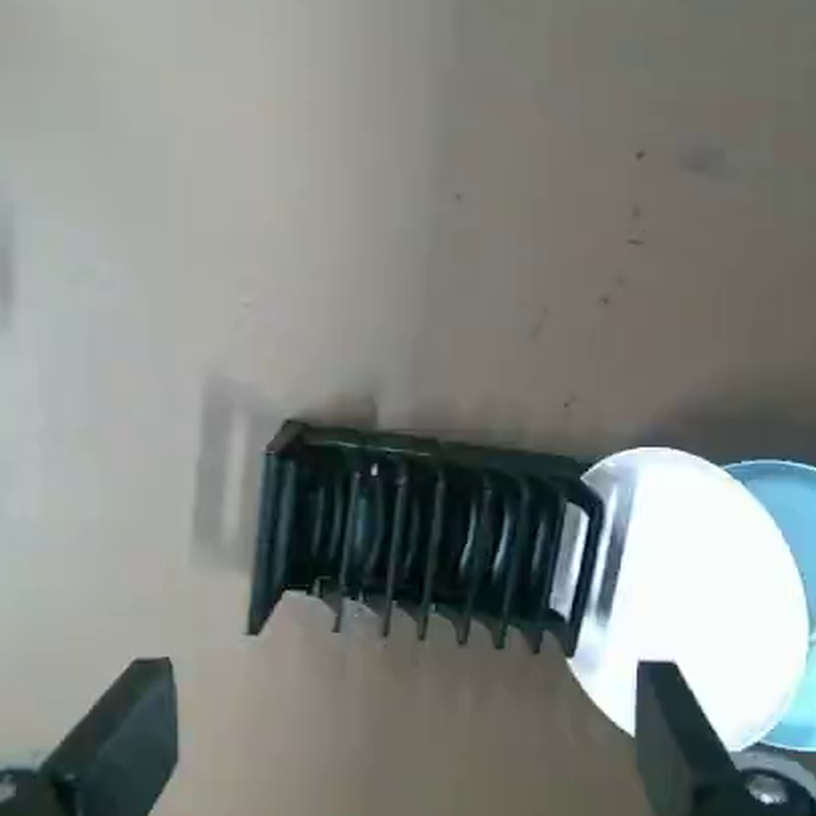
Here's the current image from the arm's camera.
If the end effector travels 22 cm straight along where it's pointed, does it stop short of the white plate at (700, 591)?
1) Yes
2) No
1
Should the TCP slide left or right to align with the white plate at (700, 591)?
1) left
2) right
2
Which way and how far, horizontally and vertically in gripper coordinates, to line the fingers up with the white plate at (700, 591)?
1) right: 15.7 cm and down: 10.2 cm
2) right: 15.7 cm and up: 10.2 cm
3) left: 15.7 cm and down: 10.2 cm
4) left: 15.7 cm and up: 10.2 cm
1
